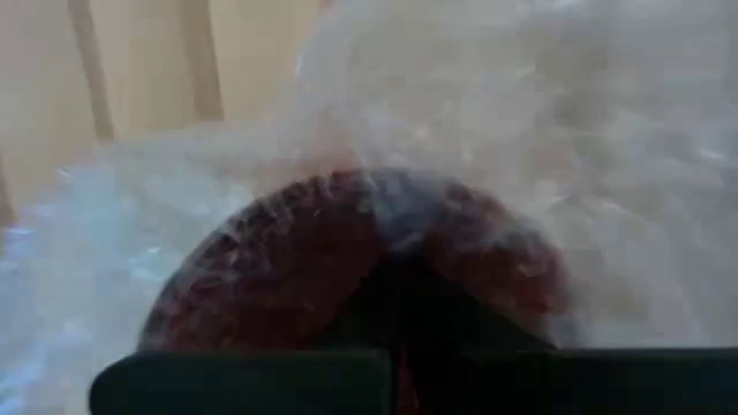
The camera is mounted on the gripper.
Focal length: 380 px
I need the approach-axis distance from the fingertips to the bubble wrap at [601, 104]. 0.063 m
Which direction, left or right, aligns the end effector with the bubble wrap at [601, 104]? right
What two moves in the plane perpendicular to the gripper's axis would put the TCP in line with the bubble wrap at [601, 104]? 0.085 m to the right, then 0.042 m up
